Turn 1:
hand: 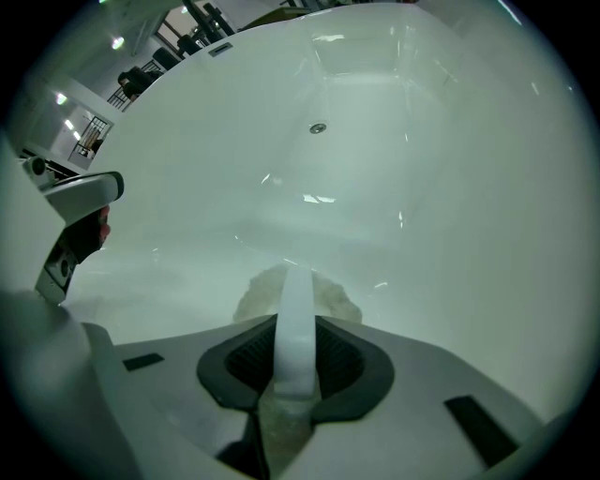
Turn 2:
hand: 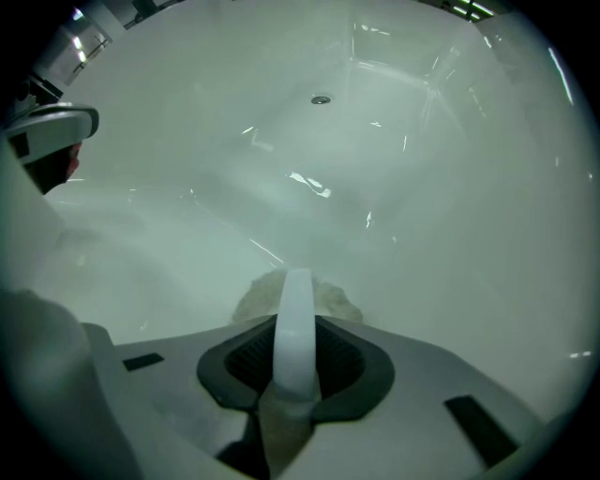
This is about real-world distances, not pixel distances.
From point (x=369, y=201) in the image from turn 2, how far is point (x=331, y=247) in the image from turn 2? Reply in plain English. About 12.3 cm, straight-line.
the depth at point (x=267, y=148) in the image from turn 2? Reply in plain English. Looks like 34.0 cm.
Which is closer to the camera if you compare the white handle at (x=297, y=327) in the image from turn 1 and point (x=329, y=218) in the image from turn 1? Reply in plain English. The white handle at (x=297, y=327) in the image from turn 1 is closest.
